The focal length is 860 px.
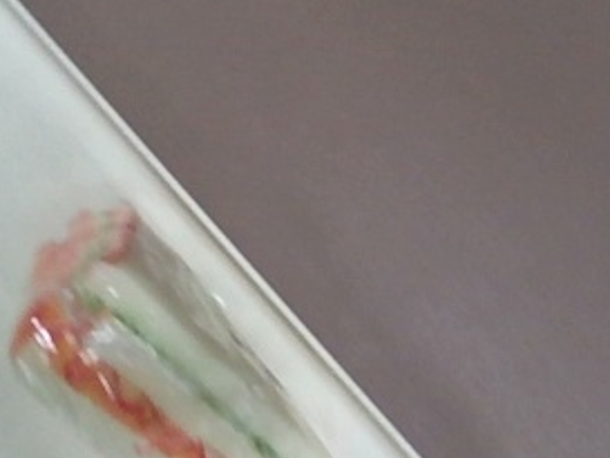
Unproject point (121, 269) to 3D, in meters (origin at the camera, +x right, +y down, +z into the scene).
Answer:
(-0.058, 0.013, 0.268)

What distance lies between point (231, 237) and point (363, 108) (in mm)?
76

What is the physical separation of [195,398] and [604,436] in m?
0.168

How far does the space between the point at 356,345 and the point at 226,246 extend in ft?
0.216

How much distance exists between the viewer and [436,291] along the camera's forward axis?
351mm

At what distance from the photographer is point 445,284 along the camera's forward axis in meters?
0.352

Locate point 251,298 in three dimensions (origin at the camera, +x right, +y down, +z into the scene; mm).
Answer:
(-22, 28, 347)

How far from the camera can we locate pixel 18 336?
10.61 inches

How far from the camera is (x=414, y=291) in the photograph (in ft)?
1.152

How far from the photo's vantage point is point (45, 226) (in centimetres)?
35.1

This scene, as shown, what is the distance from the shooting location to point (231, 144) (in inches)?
14.12

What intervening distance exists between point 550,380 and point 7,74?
0.257m

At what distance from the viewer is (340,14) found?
14.43 inches

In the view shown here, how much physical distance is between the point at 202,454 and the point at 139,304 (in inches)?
2.56

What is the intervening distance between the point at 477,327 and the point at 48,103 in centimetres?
19.9

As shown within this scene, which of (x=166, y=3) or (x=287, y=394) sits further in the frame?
(x=166, y=3)

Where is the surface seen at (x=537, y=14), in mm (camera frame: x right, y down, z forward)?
(95, -88, 367)

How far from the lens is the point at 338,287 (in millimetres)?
351

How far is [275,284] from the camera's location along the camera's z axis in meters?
0.351
